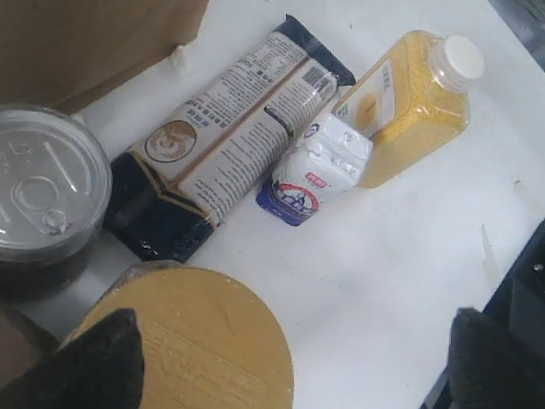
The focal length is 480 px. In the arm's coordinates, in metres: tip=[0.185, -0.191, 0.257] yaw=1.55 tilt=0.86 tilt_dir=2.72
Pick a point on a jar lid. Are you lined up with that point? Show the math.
Jar lid: at (202, 364)
Going straight down, the gripper lands at: (202, 375)
Offset right in the picture ~ 0.000 m
Offset up in the picture ~ 0.005 m
Picture right, in the arm's axes = (cos(yaw), sin(yaw)) = (cos(1.55), sin(1.55)) = (0.021, 1.000)
Picture up, in the arm's axes = (-sin(yaw), cos(yaw)) = (-1.000, 0.021)
Move = offset right * picture right + offset up * picture up = 0.000 * (0.021, 1.000) + 0.005 * (-1.000, 0.021) = (-0.005, 0.000) m
Goal = tip + move = (0.185, -0.191) + (-0.005, 0.000) = (0.180, -0.191) m
Distance to move = sqrt((-0.005)**2 + 0.000**2) = 0.005 m
Lined up (within 0.02 m)? 0.005 < 0.02, so yes
